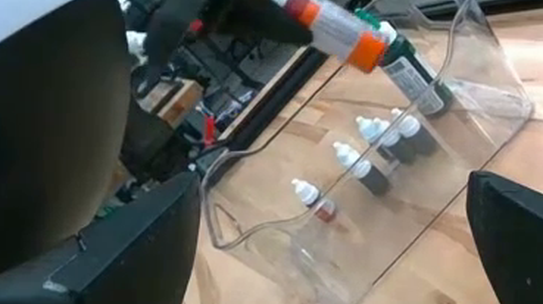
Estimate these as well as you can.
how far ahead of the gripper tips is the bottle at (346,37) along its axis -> 24.9 centimetres
